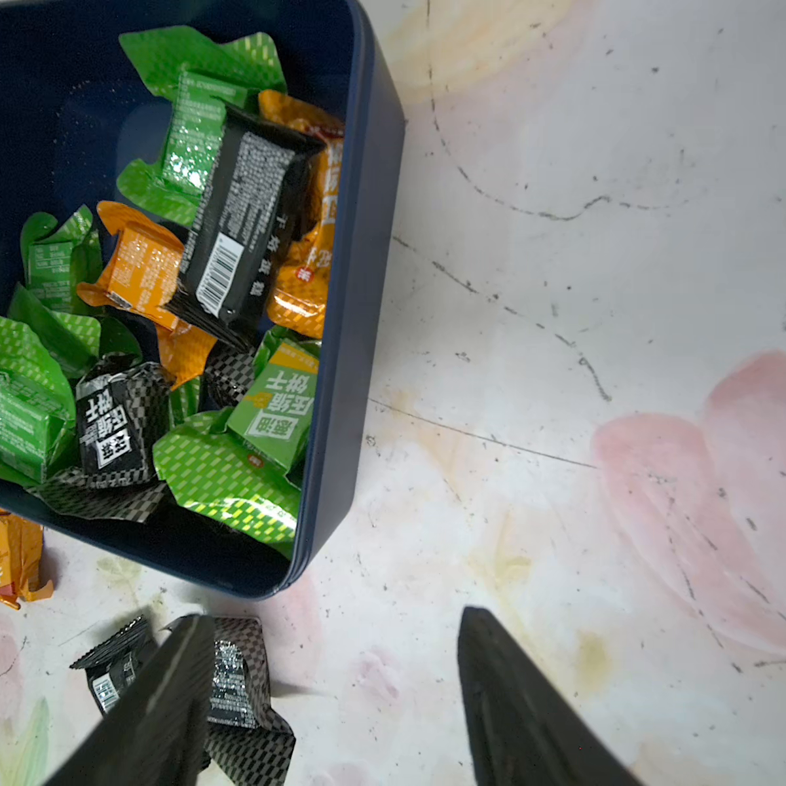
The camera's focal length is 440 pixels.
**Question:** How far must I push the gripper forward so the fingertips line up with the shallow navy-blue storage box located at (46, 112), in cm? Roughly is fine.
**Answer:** Looks like 19 centimetres.

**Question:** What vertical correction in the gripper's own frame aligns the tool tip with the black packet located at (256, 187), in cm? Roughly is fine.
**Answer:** For the arm to point straight at the black packet located at (256, 187), its up/down shift in the gripper's own frame is 8 centimetres up.

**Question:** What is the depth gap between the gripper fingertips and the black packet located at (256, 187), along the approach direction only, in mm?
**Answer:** 106 millimetres forward.

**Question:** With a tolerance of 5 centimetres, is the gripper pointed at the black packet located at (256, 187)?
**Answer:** no

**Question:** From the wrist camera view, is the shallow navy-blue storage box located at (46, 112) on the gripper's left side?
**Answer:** yes

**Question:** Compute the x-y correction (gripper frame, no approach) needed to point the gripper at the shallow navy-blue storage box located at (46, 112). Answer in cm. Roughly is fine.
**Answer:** The gripper should go 15 centimetres left and 10 centimetres up.

